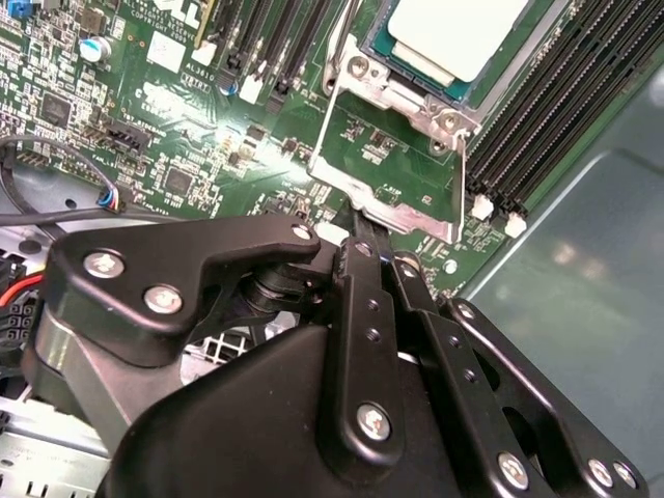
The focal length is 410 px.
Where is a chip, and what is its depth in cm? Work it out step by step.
Location: (56, 109)
Edges: (42, 107), (70, 114)
Size in pixels = sqrt((70 - 42)^2 + (114 - 107)^2) = 29 px
Physical size ≈ 1.2 cm
Depth = focal length * physical size / size in pixels = 410 * 1.2 / 29 = 17.0 cm
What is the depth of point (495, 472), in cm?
6.4
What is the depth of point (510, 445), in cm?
7.1
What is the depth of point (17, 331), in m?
0.132
